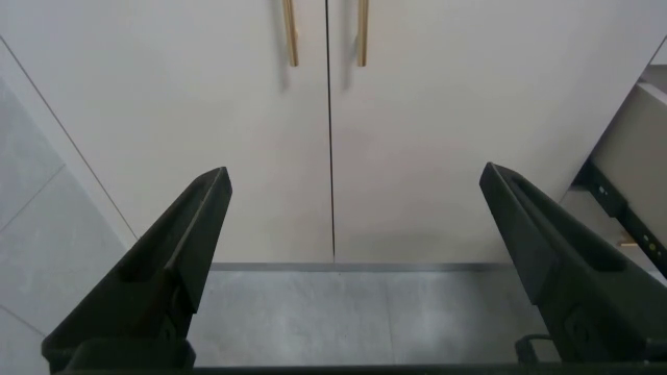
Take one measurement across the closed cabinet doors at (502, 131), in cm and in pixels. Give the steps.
Real size ~ 35.6 cm
Opposite edges: (332, 131), (602, 131)
Size in pixels = 602 - 332 = 270 px
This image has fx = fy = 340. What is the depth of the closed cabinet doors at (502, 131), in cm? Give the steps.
Distance = focal length * real size / size in pixels = 340 * 35.6 / 270 = 44.8 cm
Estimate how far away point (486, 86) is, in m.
0.393
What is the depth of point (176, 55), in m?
0.361
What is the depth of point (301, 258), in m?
0.618
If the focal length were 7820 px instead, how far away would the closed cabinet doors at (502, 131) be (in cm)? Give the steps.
Distance = focal length * real size / size in pixels = 7820 * 35.6 / 270 = 1031.1 cm
